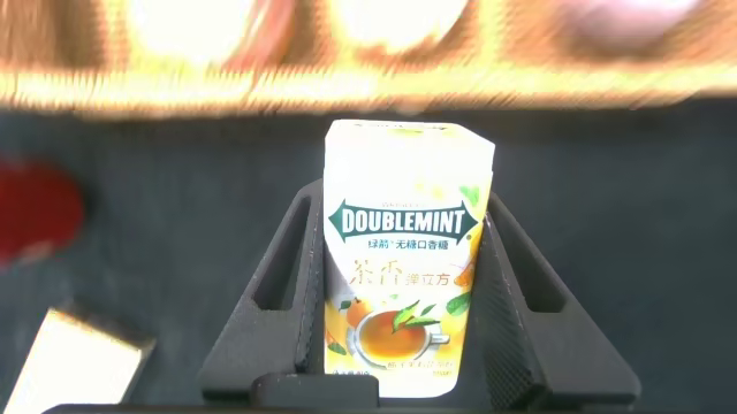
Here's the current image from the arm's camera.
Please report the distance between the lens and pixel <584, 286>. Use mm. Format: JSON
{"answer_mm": 245}
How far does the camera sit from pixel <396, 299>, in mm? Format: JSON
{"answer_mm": 98}
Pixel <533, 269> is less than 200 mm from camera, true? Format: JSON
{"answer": true}
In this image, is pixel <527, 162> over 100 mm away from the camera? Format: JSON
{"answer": true}
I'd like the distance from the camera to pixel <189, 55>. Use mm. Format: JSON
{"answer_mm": 165}
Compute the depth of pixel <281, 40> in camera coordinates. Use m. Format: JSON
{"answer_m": 0.181}
